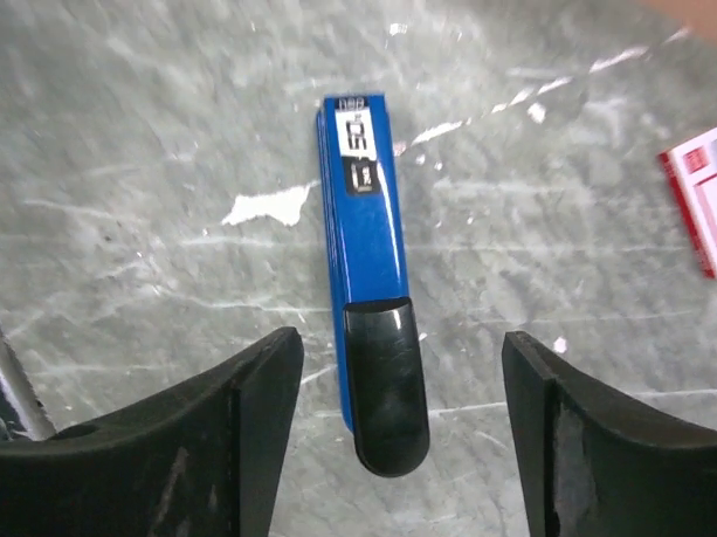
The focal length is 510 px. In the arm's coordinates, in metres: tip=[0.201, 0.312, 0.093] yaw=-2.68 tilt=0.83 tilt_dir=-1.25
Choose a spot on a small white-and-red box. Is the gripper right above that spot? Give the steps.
Small white-and-red box: at (709, 164)
Where the gripper would land: (392, 326)
Error right in the image ~ 0.158 m
Error up in the image ~ 0.068 m
Image right, in the arm's axes = (cos(yaw), sin(yaw)) = (cos(-2.68), sin(-2.68)) = (-0.895, -0.445)
Image up, in the arm's axes = (-sin(yaw), cos(yaw)) = (0.445, -0.895)
Move = error right * image right + error up * image up = 0.158 * (-0.895, -0.445) + 0.068 * (0.445, -0.895) = (-0.111, -0.131) m
New position = tip + move = (0.201, 0.312) + (-0.111, -0.131) = (0.090, 0.181) m
Length of the move = sqrt((-0.111)**2 + (-0.131)**2) = 0.172 m
Lined up (within 0.02 m)? 0.172 >= 0.02, so no
